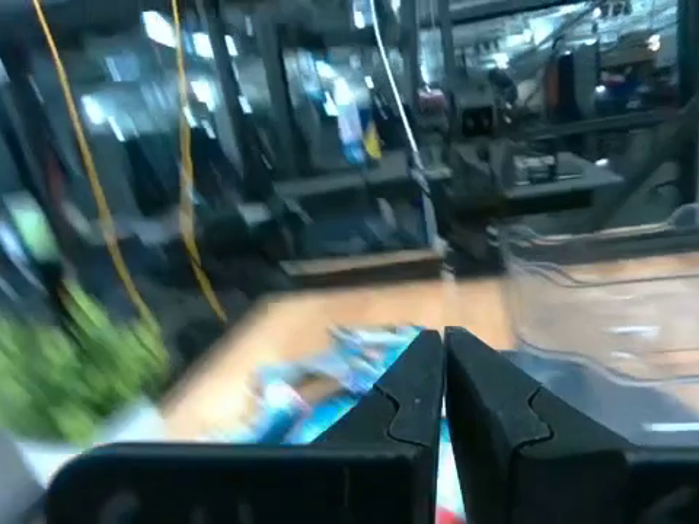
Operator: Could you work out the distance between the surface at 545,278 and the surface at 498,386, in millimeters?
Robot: around 634 mm
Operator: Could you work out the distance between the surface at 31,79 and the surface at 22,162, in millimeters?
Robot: around 626 mm
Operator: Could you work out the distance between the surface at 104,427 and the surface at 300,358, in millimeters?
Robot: around 239 mm
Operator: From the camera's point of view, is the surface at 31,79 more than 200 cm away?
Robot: yes
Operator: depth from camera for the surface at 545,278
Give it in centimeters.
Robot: around 65.3 cm
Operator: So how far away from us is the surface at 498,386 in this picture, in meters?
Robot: around 0.073 m
